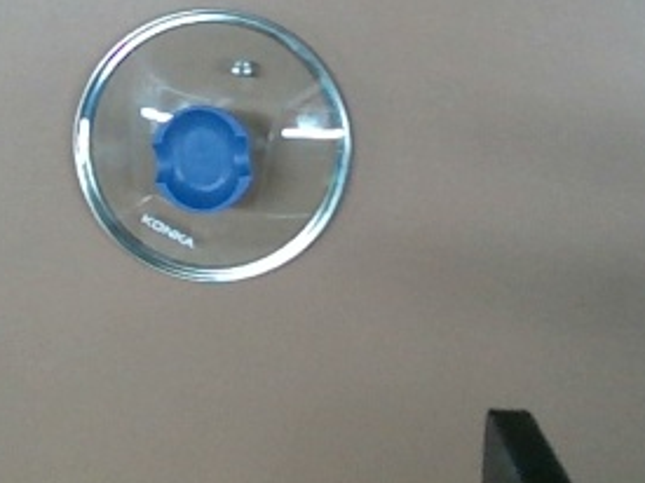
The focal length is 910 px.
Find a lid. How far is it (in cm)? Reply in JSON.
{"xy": [212, 125], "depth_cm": 52.1}
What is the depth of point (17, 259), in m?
0.589
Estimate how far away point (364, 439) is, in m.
0.592
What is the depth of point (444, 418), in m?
0.589
